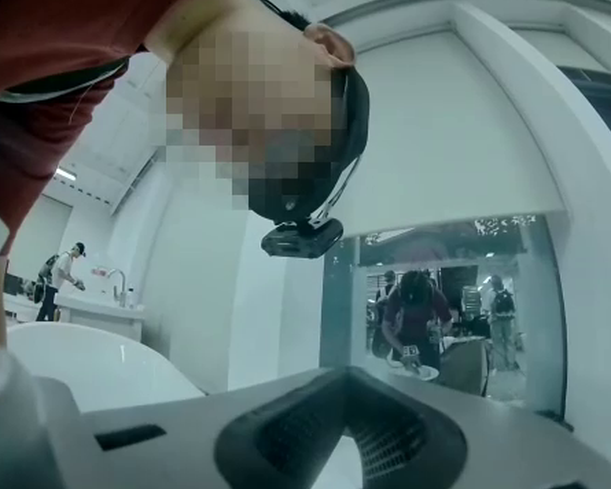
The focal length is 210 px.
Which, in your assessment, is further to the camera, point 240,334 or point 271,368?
point 240,334

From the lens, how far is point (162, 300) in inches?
51.95

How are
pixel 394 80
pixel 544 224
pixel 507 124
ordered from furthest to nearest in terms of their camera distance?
pixel 394 80 → pixel 507 124 → pixel 544 224

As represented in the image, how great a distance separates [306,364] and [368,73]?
143.8cm

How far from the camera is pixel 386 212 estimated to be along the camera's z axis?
2.005ft

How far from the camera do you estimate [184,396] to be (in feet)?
1.812

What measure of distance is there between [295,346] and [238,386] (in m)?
0.210

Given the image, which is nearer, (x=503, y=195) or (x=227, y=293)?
(x=503, y=195)

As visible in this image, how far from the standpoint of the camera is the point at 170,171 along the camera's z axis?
6.380 feet

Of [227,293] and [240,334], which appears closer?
[240,334]

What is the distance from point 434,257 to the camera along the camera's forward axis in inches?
20.19

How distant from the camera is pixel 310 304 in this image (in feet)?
2.075

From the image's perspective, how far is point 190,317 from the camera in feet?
3.443

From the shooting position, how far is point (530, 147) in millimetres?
393

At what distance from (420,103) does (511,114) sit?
36.3 centimetres

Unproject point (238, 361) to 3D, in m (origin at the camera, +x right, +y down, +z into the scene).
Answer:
(-0.206, 0.330, 0.549)

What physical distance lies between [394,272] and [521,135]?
25.78 inches

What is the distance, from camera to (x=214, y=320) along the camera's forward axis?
920mm

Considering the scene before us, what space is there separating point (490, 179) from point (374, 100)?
2.191ft

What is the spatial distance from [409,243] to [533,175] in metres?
0.450

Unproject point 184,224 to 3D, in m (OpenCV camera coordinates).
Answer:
(-0.870, -0.151, 1.456)

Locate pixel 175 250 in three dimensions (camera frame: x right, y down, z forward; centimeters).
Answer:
(-92.7, 2.9, 141.7)

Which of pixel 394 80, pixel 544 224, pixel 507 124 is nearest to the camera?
pixel 544 224
